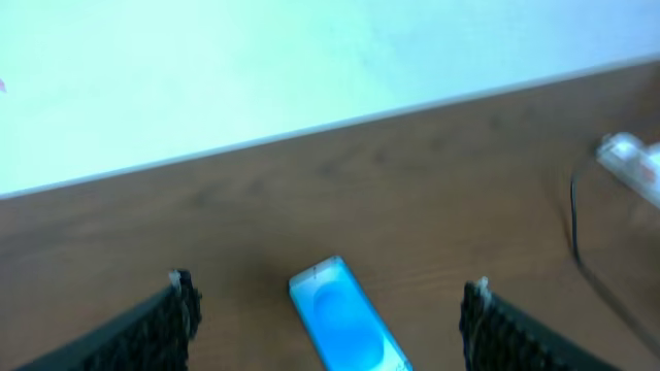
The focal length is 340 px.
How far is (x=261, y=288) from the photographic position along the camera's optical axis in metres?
0.399

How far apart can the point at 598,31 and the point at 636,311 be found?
56.9 centimetres

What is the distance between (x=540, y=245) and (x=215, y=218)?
44.1cm

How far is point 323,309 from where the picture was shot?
1.221 ft

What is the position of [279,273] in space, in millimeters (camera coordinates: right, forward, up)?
(-65, 411, -108)

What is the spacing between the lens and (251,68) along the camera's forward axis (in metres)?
0.480

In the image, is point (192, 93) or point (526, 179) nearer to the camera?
point (192, 93)

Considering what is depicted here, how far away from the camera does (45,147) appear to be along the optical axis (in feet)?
1.507

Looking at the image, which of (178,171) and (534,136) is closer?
(178,171)

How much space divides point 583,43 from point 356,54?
506mm

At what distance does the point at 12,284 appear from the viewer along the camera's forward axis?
0.399 metres

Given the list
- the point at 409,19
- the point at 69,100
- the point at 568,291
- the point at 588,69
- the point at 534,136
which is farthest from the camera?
the point at 588,69

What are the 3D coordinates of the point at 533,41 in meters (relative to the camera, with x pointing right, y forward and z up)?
(0.380, 0.628, 0.273)

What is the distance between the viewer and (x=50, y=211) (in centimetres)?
47.4

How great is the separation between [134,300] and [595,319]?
527 mm

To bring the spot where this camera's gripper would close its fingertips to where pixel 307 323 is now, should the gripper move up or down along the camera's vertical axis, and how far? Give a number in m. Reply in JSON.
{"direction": "down", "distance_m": 0.115}

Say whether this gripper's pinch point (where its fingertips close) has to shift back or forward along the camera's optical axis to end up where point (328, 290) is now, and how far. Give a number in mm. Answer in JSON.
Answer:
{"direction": "forward", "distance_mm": 291}

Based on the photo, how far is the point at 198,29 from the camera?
0.422m

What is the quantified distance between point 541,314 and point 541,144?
12.60 inches

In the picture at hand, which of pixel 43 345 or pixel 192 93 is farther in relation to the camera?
pixel 192 93

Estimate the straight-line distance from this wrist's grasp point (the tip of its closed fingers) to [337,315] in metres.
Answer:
0.293

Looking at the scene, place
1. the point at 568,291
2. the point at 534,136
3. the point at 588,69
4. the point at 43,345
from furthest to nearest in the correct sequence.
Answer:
the point at 588,69, the point at 534,136, the point at 568,291, the point at 43,345

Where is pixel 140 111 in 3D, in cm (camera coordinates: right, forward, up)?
(-27.1, 47.0, 10.5)

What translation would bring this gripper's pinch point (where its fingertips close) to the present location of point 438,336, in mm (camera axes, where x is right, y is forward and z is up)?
(116, 267, -130)

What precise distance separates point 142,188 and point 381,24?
1.431 ft

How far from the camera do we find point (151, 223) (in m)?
0.461

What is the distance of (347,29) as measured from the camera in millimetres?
487
